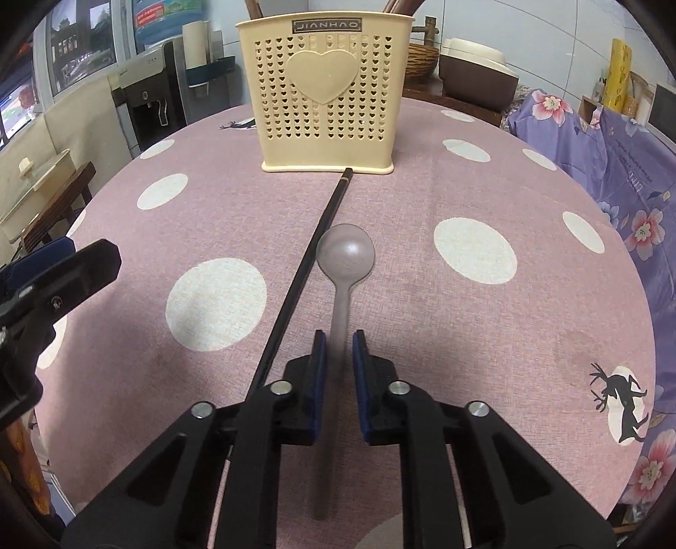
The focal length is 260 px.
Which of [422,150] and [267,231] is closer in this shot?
[267,231]

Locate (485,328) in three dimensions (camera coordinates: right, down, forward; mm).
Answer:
(88, 33, 135)

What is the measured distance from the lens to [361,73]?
0.535ft

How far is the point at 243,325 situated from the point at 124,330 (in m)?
0.094

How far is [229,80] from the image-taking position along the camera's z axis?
29.13 inches

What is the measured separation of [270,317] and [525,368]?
15.4 centimetres

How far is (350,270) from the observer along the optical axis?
0.512ft

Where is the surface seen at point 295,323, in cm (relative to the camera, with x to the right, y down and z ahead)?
(-2.4, 2.8, 14.0)

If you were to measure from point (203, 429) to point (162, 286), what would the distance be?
0.137m

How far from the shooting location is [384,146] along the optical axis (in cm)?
21.9

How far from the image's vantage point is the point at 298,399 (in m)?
0.076

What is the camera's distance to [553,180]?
0.276 m

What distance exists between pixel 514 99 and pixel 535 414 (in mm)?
847

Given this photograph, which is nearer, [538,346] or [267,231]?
[538,346]

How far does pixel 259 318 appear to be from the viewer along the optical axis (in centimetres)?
14.2

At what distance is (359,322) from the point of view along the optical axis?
5.51 inches

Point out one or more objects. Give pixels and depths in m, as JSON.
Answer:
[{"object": "grey spoon", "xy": [344, 270], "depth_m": 0.156}, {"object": "black chopstick", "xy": [304, 266], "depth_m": 0.162}]

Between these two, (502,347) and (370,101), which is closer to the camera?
(502,347)
